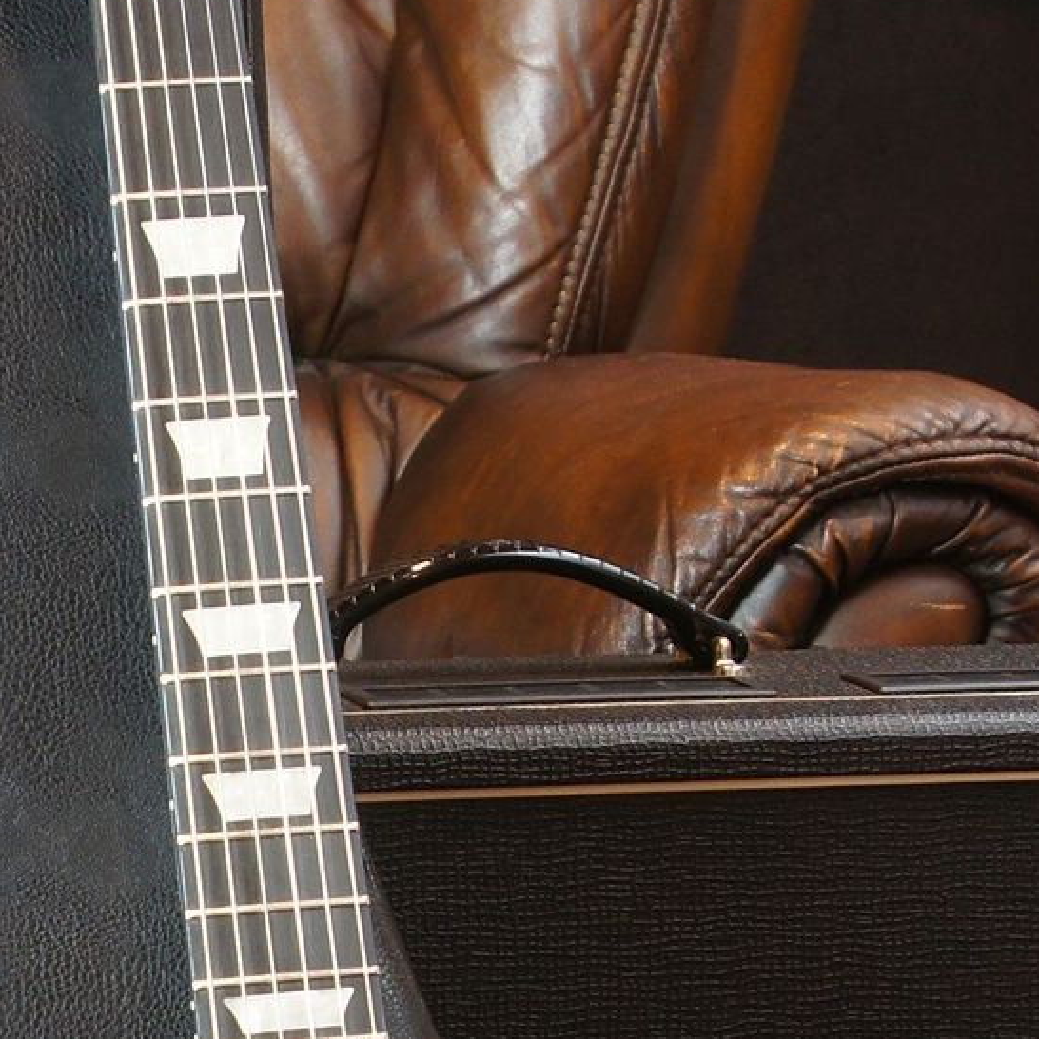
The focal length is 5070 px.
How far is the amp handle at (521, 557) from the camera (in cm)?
187.8
